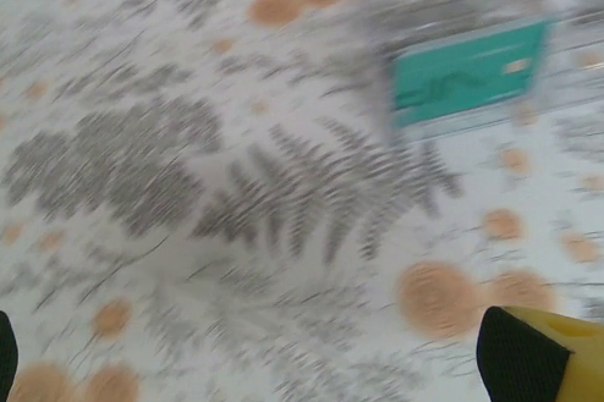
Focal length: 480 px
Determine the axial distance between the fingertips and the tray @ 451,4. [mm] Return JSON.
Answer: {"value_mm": 287}
